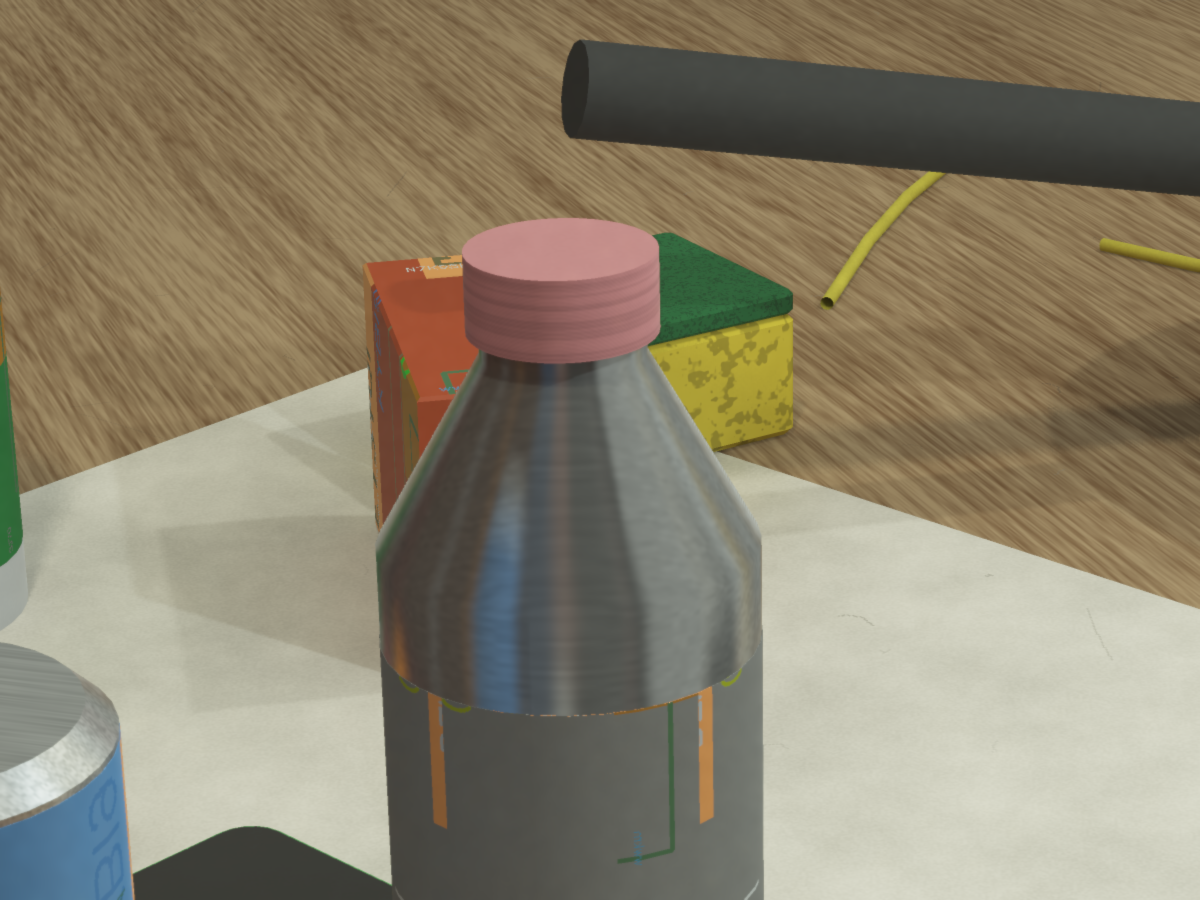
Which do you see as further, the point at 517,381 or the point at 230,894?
the point at 230,894

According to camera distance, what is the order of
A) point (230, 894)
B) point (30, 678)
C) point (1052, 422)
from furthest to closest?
point (1052, 422), point (230, 894), point (30, 678)

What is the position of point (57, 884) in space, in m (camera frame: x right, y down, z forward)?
(-0.067, 0.054, 0.422)

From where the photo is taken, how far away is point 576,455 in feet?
1.682

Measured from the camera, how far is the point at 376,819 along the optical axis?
686 mm

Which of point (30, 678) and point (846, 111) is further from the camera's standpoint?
point (846, 111)

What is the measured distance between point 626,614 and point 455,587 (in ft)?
0.087

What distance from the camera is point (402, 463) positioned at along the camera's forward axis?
75.5 centimetres

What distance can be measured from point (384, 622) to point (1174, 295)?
1.581 ft

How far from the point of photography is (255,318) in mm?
966

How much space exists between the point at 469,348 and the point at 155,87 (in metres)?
0.475

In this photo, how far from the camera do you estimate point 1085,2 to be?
1270 mm

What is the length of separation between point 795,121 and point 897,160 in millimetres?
28

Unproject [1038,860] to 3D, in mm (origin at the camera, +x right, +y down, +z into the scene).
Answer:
(85, 80, 664)

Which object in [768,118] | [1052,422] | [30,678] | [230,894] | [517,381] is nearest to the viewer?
[30,678]

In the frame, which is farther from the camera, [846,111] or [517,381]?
[846,111]

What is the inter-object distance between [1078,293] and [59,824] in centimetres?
59.3

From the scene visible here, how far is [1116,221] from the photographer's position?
1.029 m

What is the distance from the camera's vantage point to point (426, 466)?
0.528 m

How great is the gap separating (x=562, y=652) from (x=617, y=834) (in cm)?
3.2

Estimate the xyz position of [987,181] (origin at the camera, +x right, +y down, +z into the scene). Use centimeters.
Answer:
(12.1, -8.4, 106.9)

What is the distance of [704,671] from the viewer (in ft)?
1.711

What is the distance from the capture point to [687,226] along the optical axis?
1.034 m
